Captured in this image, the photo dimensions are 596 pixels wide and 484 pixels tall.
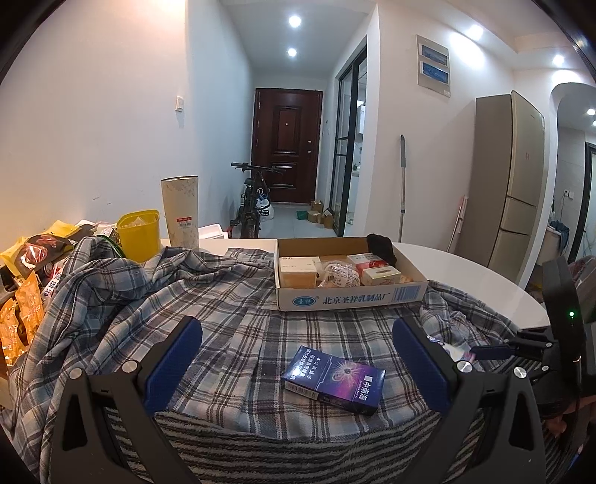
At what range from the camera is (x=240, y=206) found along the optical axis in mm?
3291

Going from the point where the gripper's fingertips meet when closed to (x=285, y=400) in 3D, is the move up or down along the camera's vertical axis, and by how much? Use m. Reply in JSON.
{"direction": "down", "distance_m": 0.110}

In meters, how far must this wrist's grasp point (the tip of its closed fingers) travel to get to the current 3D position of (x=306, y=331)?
0.175

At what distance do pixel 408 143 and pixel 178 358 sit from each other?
5.812 feet

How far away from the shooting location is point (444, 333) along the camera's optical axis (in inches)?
10.18

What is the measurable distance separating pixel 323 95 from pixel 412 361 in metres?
4.414

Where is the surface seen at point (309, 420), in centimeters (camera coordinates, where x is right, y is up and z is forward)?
(1.1, -15.3, 16.5)

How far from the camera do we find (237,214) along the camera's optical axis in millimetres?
3130

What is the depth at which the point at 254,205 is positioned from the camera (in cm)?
250.5

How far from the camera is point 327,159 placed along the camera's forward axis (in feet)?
11.129

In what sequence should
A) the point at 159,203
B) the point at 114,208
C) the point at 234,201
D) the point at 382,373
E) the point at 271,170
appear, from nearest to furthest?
1. the point at 382,373
2. the point at 114,208
3. the point at 159,203
4. the point at 271,170
5. the point at 234,201

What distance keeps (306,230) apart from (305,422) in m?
2.881

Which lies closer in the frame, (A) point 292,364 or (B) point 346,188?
(A) point 292,364

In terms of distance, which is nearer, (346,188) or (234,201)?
(346,188)

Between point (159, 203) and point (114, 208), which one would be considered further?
point (159, 203)

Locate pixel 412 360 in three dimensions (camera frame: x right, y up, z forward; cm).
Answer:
(5.2, -4.9, 8.5)

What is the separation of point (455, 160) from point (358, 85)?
145.8 centimetres

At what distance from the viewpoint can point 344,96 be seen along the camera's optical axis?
2472mm

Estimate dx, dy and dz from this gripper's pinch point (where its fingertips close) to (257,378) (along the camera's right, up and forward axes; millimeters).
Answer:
(-42, -99, 82)

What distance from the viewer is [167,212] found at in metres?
0.417

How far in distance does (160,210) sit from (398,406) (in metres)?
1.269

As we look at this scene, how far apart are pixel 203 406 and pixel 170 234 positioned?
38.0cm

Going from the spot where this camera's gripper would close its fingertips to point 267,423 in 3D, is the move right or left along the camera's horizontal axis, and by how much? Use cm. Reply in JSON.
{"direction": "left", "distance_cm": 2.7}

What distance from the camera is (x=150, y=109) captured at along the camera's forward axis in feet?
2.480

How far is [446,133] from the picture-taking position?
1340 mm

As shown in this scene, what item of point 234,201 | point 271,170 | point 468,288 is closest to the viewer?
point 468,288

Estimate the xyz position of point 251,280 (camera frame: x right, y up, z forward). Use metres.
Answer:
(-0.081, -0.050, 0.388)
